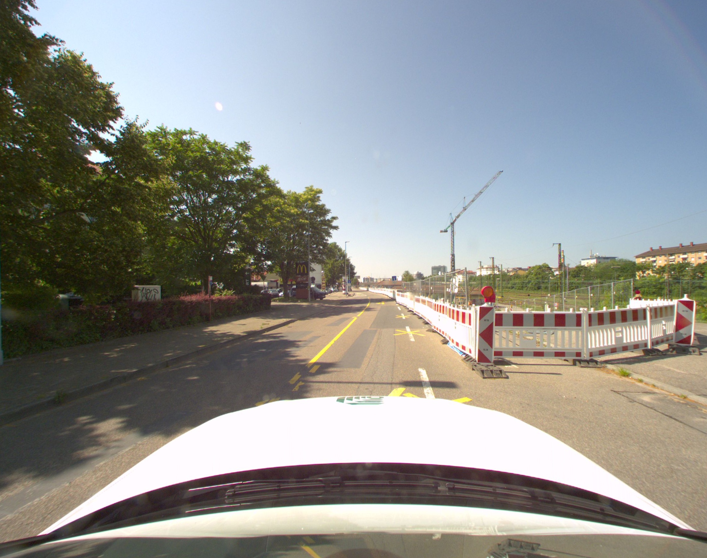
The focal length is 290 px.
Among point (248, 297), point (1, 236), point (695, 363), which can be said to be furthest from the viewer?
point (248, 297)

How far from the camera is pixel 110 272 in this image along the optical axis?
8.53m

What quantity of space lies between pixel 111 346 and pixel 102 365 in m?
2.27

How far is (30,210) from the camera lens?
623 cm

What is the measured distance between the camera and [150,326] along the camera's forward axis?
9.75m

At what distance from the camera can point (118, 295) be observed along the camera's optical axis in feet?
31.3

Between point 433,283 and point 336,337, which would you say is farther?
point 433,283

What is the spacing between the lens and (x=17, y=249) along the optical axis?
6.47 meters

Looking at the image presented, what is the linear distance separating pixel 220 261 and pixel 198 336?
11.0 m

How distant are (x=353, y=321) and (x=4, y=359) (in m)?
10.3

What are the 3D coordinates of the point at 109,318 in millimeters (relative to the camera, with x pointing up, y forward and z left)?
(-1106, 8257, 6901)

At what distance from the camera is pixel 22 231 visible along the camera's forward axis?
6.91 meters

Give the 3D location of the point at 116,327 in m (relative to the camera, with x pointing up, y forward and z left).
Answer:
(-1.39, 8.55, 6.93)

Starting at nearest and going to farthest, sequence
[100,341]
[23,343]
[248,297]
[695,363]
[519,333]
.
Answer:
[695,363]
[23,343]
[100,341]
[519,333]
[248,297]

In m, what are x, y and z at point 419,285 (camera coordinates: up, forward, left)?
(-0.38, 17.48, -4.01)

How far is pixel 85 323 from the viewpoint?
766 cm

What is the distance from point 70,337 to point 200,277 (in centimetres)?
1365

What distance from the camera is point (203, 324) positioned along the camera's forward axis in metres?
12.3

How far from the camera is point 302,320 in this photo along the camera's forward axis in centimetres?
1505

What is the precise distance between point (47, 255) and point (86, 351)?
3.34m

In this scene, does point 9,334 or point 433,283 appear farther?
point 433,283

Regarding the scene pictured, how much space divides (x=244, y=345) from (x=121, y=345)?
3125mm

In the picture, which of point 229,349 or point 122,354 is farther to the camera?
point 229,349
